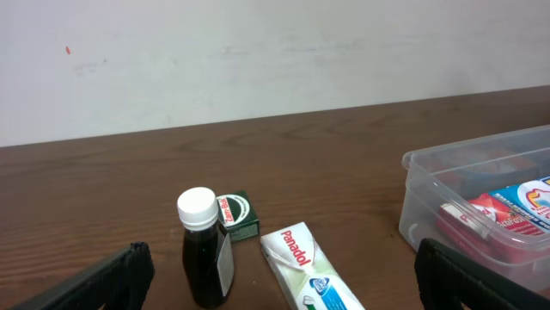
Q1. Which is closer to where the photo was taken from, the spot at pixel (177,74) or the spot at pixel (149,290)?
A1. spot at pixel (149,290)

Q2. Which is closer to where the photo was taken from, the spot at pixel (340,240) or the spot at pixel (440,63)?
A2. spot at pixel (340,240)

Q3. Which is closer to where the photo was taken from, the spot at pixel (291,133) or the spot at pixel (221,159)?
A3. spot at pixel (221,159)

